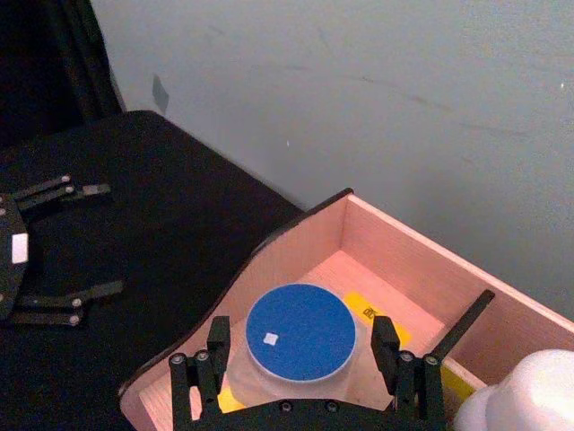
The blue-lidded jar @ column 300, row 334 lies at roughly 16.3 cm from the camera.
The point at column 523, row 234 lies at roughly 26.4 cm from the camera.
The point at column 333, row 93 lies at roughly 33.8 cm from the camera.
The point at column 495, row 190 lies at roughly 26.4 cm from the camera.
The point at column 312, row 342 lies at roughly 16.0 cm from the camera.
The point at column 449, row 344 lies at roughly 16.8 cm from the camera.
